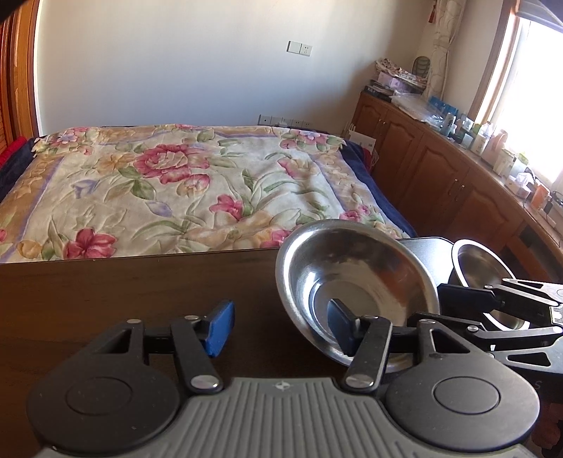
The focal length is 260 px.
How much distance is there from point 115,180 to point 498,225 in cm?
154.1

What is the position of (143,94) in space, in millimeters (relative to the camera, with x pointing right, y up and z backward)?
(-961, 1024, -1384)

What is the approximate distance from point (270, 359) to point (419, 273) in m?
0.136

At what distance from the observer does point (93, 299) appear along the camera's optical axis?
0.516 feet

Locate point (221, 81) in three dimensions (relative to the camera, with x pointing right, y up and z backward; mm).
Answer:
(-431, 1119, -1504)

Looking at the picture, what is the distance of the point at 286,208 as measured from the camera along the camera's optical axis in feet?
2.508

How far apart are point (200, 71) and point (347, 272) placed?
1786mm

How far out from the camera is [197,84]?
1467mm

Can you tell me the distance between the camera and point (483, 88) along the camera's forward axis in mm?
1114

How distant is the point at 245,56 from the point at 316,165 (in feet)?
3.647

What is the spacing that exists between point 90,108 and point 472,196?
2433mm

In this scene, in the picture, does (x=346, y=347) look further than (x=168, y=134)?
No

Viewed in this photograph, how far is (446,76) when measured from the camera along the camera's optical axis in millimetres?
1339

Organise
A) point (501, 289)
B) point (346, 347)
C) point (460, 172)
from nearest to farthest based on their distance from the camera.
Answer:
point (346, 347) → point (501, 289) → point (460, 172)

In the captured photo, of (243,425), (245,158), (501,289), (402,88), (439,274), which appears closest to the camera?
(243,425)

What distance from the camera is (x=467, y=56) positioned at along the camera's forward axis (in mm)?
1127

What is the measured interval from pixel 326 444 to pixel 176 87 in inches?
75.85

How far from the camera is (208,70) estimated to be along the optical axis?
4.657 feet

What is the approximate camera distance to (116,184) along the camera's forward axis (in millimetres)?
661

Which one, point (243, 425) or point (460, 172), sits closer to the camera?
point (243, 425)

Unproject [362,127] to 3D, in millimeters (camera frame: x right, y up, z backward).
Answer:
(615, 922, -1841)

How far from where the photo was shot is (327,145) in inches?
45.03

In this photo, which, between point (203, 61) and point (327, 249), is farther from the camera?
point (203, 61)
